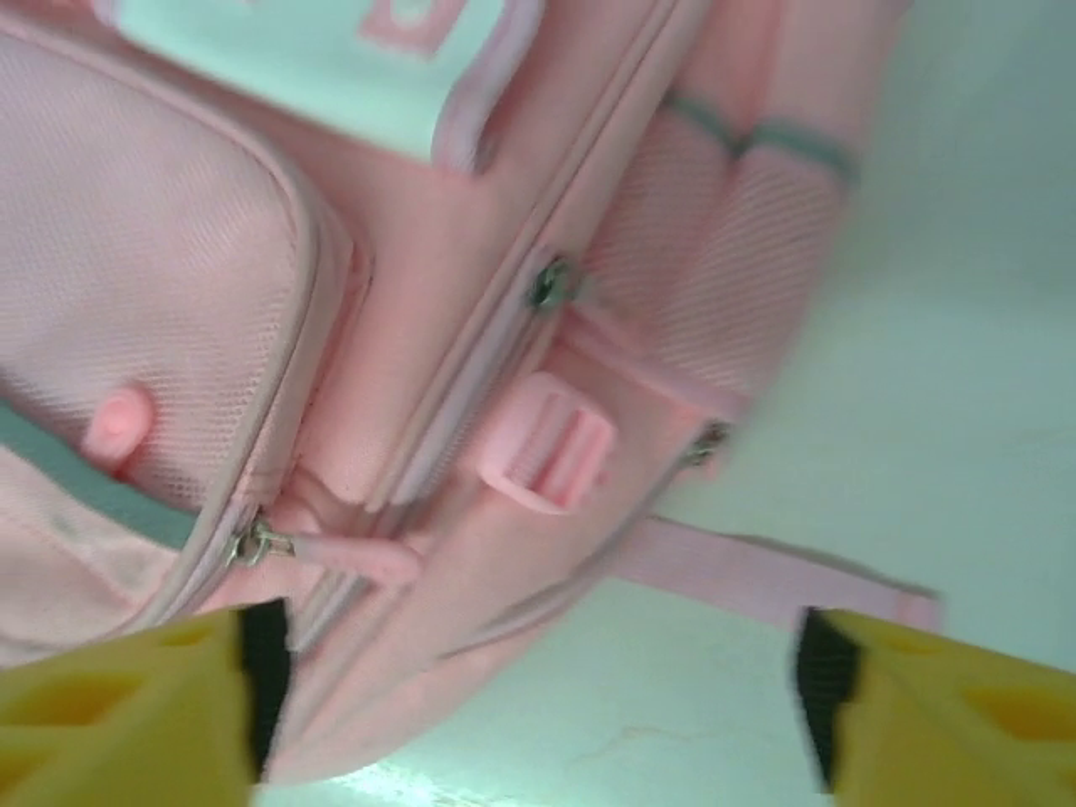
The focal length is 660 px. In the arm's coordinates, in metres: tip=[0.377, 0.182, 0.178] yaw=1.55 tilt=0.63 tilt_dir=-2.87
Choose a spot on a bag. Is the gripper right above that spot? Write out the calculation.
Bag: pixel (390, 293)
Where the gripper would land: (629, 546)
Offset right in the image ≈ -0.047 m
Offset up in the image ≈ 0.067 m
Image right, in the arm's axes = (cos(yaw), sin(yaw)) = (cos(1.55), sin(1.55)) = (0.021, 1.000)
Image up, in the arm's axes = (-sin(yaw), cos(yaw)) = (-1.000, 0.021)
Move = offset right × image right + offset up × image up = -0.047 × (0.021, 1.000) + 0.067 × (-1.000, 0.021) = (-0.068, -0.046) m
New position = tip + move = (0.377, 0.182) + (-0.068, -0.046) = (0.309, 0.136) m
Distance to move = √((-0.068)² + (-0.046)²) = 0.082 m
Lined up (within 0.02 m)? 0.082 ≥ 0.02, so no
